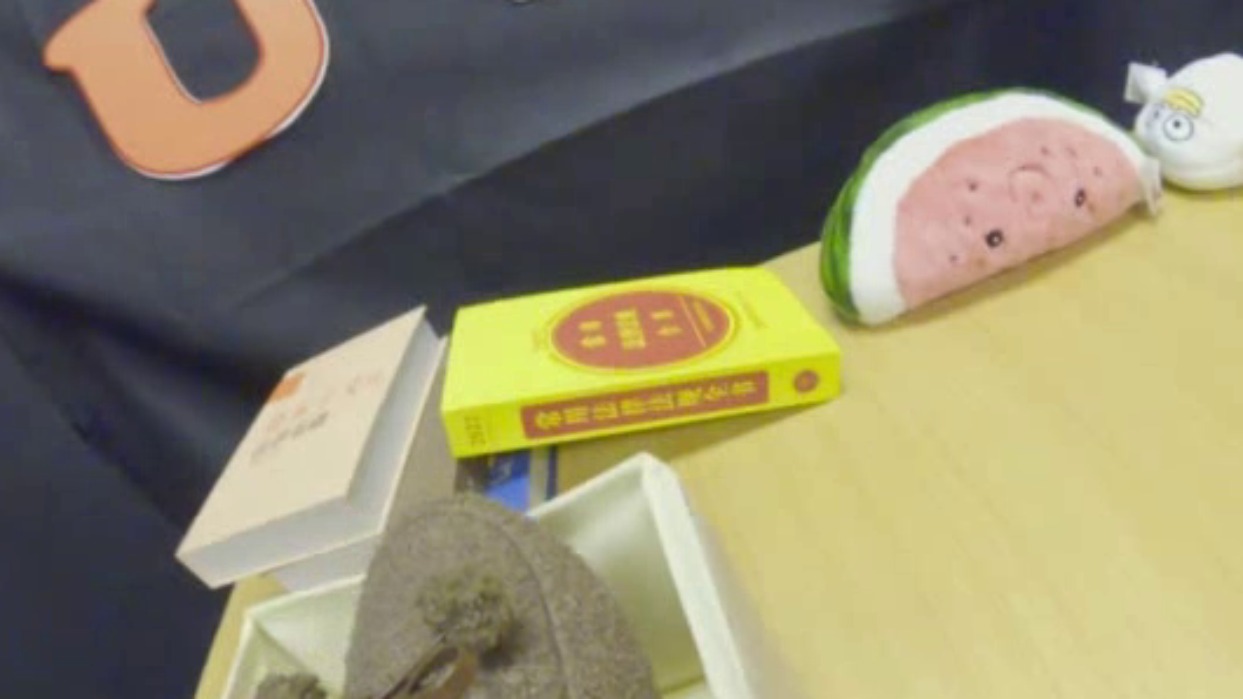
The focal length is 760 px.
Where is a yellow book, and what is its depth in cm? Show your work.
Position in the image: (639, 357)
Edge pixels: (441, 384), (821, 326)
Span in pixels = √((821 - 441)² + (384 - 326)²) = 384 px
Actual span ≈ 27.2 cm
Depth = focal length · actual span / span in pixels = 760 · 27.2 / 384 = 53.8 cm
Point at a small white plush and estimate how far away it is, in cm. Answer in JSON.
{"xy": [1225, 120], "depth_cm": 44.6}
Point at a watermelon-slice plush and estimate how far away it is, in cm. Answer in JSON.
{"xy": [986, 198], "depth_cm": 49.8}
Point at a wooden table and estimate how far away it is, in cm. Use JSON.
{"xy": [1225, 564], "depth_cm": 27.4}
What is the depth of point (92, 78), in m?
0.592
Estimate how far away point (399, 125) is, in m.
0.698
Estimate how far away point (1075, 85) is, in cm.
72.5
